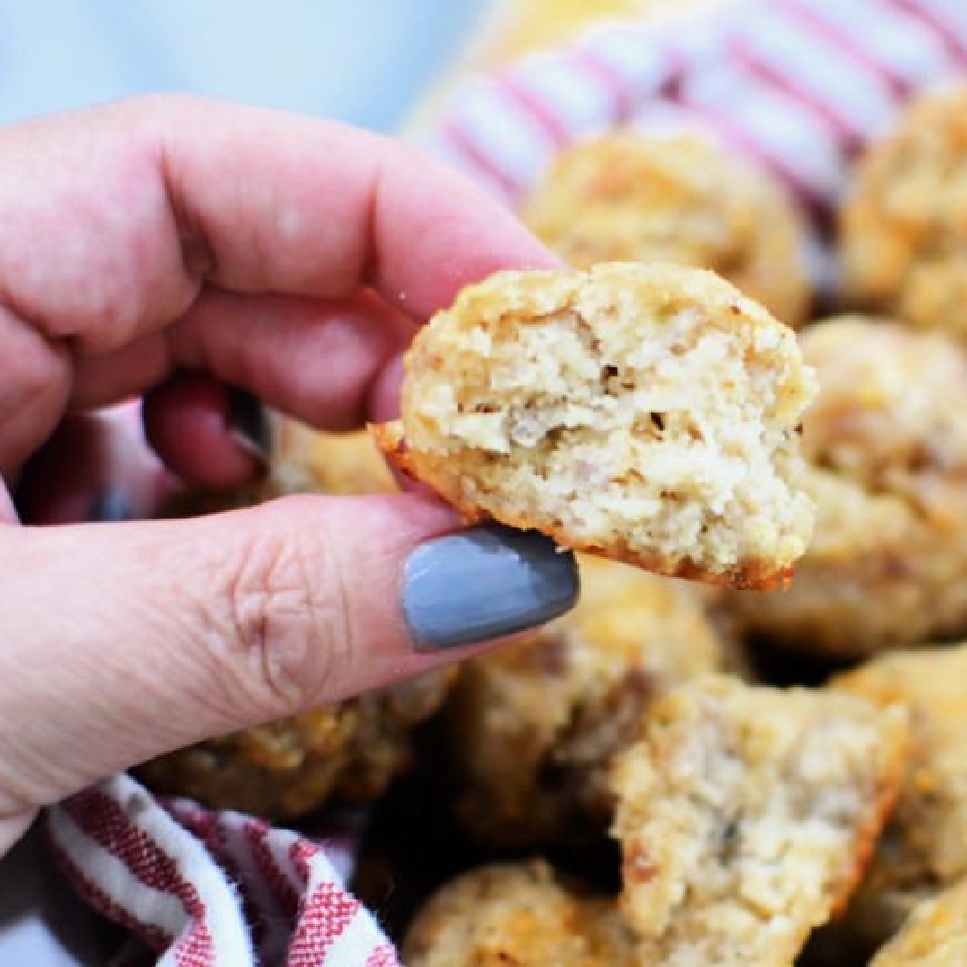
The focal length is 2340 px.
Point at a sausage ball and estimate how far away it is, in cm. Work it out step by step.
Location: (617, 419)
Edges: (407, 360), (800, 470)
Apparent span = sqrt((800 - 407)^2 + (470 - 360)^2) = 408 px
True span ≈ 4.3 cm
Depth = focal length * true span / apparent span = 2340 * 4.3 / 408 = 24.7 cm
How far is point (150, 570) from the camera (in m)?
0.23
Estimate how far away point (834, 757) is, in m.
0.28
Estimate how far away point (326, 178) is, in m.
0.28
